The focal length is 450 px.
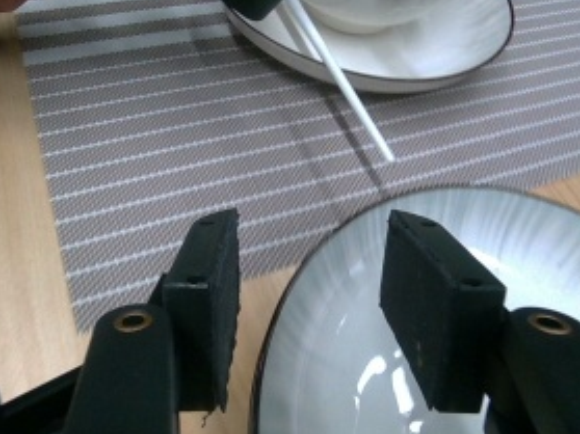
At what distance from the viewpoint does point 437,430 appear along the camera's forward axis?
15.6 cm

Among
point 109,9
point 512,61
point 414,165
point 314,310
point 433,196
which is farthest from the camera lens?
point 512,61

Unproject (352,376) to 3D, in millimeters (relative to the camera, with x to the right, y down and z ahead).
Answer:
(21, 56, 156)

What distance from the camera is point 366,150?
237 millimetres

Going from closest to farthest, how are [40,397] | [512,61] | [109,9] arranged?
[40,397] < [109,9] < [512,61]

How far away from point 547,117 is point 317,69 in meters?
0.150

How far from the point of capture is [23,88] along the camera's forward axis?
0.725 ft

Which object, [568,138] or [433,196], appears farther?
[568,138]

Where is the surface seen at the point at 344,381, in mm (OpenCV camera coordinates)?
(18, 56, 155)

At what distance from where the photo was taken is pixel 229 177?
21.2 cm

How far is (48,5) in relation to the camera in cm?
25.8

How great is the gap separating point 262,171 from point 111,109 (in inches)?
3.28

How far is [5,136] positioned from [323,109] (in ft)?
0.520

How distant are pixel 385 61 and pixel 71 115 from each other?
17.5 cm

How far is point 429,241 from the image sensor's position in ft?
0.281

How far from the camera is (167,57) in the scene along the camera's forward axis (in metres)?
0.250

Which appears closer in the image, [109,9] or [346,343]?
[346,343]

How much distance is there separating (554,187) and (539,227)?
0.075 m

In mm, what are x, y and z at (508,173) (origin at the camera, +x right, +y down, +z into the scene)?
(115, -23, 245)

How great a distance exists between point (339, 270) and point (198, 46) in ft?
0.550

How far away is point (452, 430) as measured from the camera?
157 millimetres

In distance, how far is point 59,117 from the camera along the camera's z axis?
0.215 meters
